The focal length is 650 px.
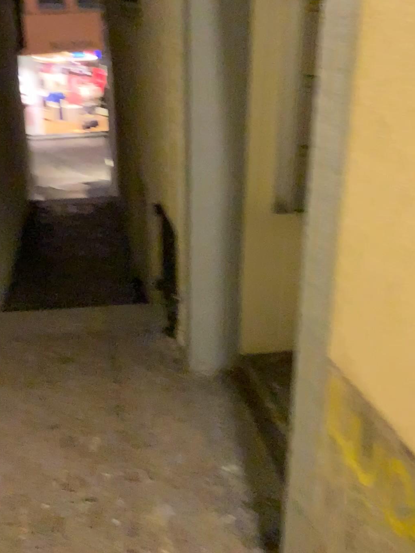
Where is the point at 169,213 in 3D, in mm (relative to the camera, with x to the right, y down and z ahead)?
(-201, -329, 3384)

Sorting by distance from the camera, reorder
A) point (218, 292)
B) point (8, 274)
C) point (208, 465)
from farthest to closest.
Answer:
point (8, 274), point (218, 292), point (208, 465)

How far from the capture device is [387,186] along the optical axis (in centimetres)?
110

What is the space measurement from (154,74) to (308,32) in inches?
37.0

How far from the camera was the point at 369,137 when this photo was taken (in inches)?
45.5

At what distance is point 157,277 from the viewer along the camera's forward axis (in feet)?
13.8

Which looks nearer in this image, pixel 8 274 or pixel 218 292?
pixel 218 292

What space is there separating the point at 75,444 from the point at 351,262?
1958 mm

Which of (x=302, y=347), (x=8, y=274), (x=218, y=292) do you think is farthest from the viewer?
(x=8, y=274)

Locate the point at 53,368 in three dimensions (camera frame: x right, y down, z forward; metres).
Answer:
(-0.81, 0.48, 3.43)

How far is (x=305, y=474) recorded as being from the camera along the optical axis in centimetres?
164

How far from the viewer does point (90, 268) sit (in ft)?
15.0

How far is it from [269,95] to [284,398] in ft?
4.49

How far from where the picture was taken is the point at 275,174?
297 centimetres

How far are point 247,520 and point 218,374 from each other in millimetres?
1007

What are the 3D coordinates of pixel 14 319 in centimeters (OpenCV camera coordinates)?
(-116, 26, 392)

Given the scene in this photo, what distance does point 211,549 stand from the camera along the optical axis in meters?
2.33

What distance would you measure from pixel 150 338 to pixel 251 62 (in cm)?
167

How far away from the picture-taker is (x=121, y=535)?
2.41m

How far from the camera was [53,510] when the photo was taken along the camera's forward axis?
8.26 ft

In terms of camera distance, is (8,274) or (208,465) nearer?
(208,465)

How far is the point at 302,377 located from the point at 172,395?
1680 mm

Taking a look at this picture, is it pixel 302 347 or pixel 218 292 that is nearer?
pixel 302 347
